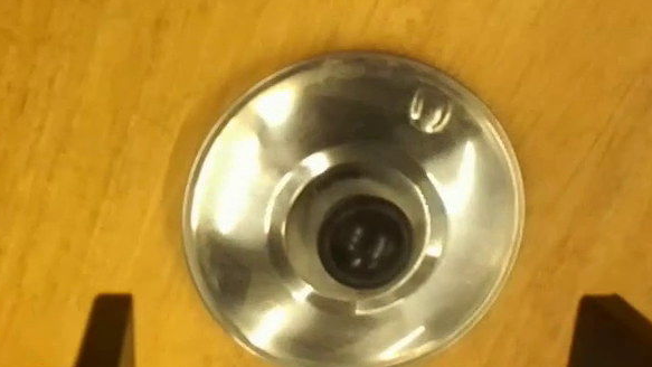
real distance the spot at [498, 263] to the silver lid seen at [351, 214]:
0.053 metres
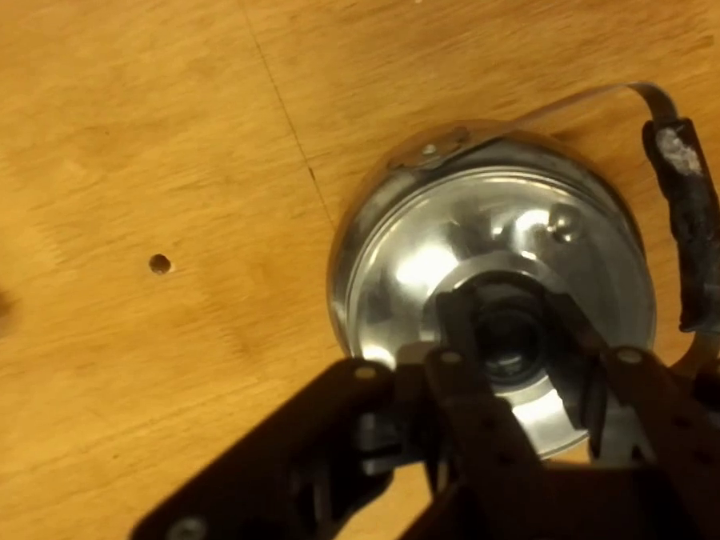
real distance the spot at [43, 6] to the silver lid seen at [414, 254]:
0.178 metres
